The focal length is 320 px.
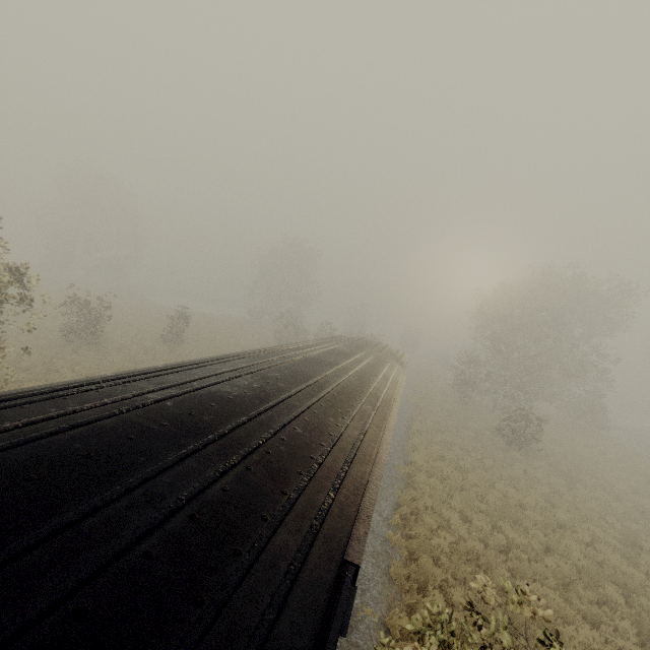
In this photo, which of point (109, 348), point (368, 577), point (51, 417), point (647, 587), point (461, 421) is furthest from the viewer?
point (461, 421)

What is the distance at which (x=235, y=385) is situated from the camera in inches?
167

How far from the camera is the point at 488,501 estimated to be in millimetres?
14008

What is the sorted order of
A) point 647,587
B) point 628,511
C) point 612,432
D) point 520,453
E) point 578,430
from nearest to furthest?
point 647,587 → point 628,511 → point 520,453 → point 578,430 → point 612,432

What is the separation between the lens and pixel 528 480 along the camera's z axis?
17.0m

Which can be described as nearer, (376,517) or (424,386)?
(376,517)

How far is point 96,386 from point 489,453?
2060 cm

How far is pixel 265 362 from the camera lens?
6.11 meters

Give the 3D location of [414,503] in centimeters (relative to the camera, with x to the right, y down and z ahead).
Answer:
(335, 664, 1211)

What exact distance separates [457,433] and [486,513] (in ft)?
32.2

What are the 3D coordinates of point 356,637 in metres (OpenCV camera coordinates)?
(0.65, 6.38, 6.64)

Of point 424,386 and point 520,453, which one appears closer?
point 520,453

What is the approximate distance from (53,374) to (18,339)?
614 centimetres

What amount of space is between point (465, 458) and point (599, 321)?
2178 cm

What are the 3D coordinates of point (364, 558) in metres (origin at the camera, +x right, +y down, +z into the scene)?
(1.06, 6.30, 8.79)

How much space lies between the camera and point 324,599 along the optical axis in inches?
70.4

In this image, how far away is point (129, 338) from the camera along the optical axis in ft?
84.9

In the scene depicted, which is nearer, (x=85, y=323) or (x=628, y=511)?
(x=628, y=511)

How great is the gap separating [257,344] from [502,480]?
85.0 ft

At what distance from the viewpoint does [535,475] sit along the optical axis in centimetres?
1864

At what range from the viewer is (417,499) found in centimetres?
1285
